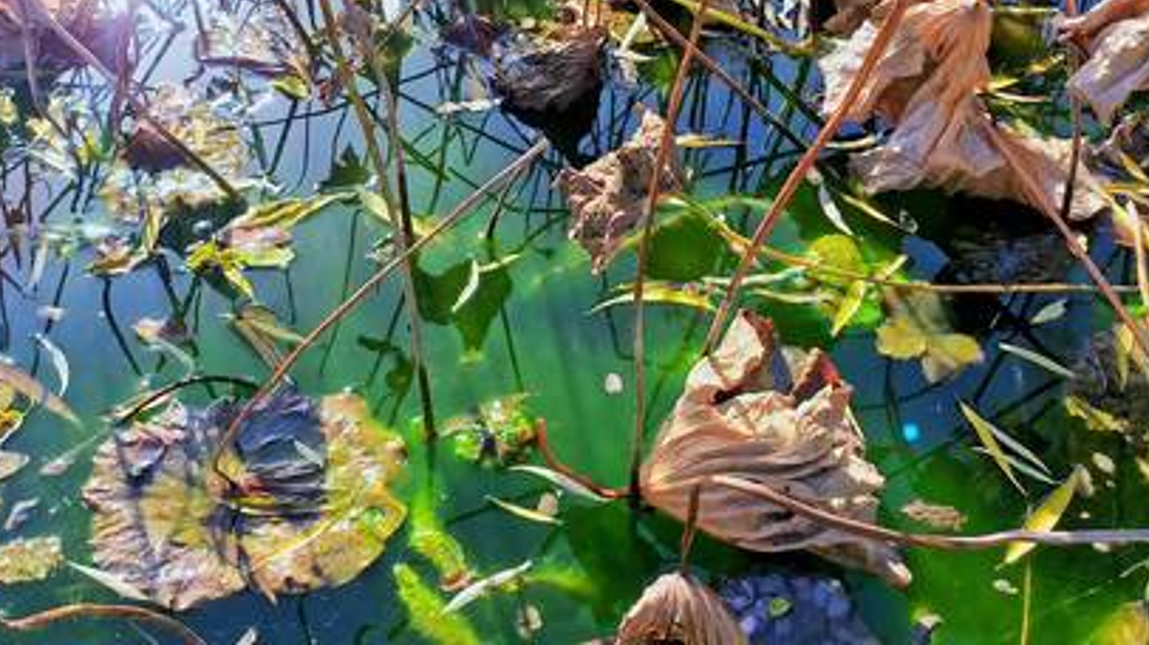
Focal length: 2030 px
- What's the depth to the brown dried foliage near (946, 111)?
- About 2.159 m
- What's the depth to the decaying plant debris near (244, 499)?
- About 1.950 m
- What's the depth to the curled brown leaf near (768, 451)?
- About 1.849 m
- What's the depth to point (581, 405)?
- About 2.059 m
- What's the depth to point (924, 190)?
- About 2.275 m
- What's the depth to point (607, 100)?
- About 2.506 m
